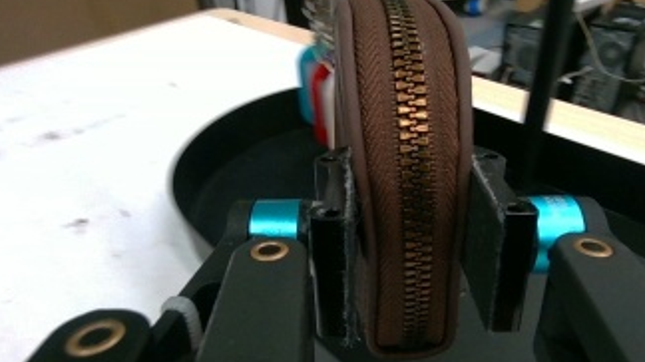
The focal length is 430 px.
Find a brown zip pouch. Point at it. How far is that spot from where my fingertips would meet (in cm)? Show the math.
Where the fingertips would meet: pixel (406, 233), depth ≈ 11.2 cm
Brown zip pouch: pixel (403, 54), depth ≈ 9.3 cm
Ahead = object depth - fingertip depth = 9.3 - 11.2 = -1.9 cm
Right of the fingertips ≈ -0.2 cm
Down from the fingertips ≈ -4.0 cm
Total distance = √(ahead² + right² + down²) = √((-1.9)² + (-0.2)² + (-4.0)²) = 4.4 cm
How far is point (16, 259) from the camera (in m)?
0.207
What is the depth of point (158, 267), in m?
0.199
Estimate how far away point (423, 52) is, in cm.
9.4
